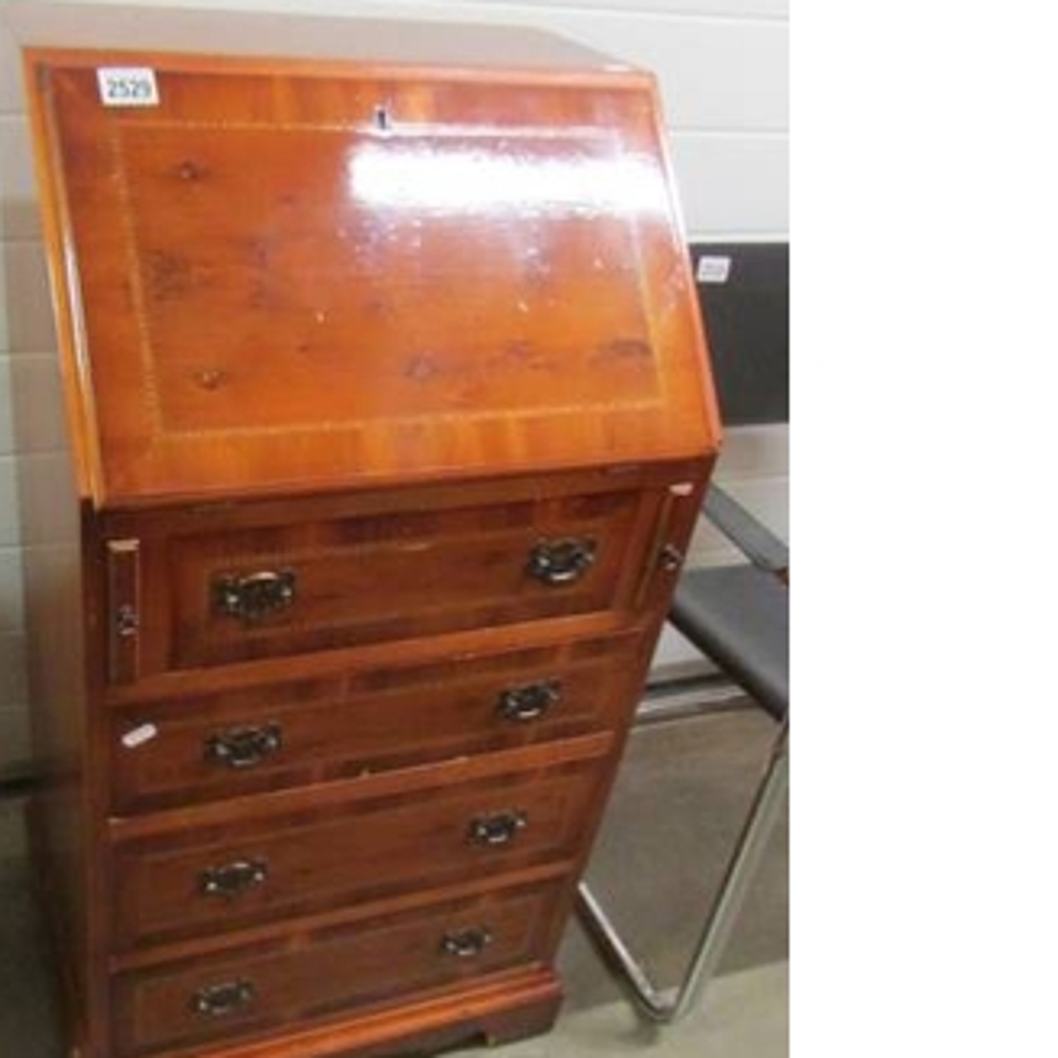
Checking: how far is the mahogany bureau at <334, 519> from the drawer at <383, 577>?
Around 0.08 m

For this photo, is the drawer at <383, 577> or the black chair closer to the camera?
The drawer

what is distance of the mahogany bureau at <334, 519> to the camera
Around 1.27 m

